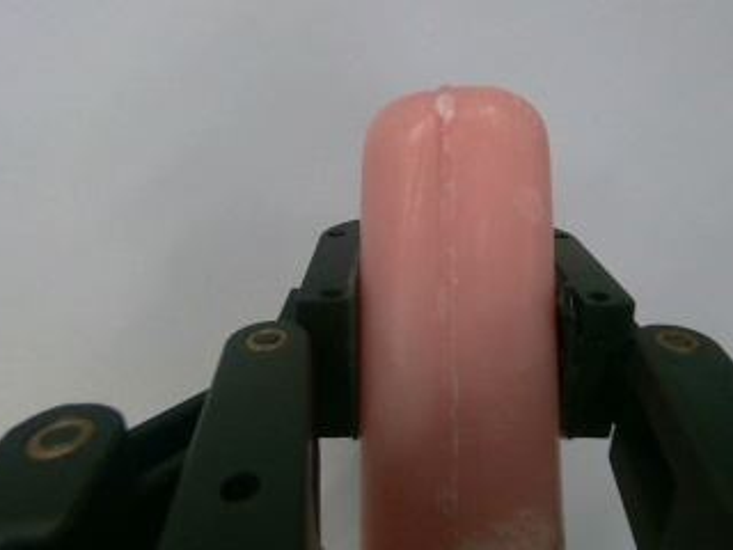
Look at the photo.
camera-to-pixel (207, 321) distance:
6 in
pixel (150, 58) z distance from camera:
7 in
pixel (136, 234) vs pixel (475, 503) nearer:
pixel (475, 503)
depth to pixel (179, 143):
7 in
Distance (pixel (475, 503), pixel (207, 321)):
5 in
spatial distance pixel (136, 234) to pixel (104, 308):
1 in
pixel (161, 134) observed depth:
7 in
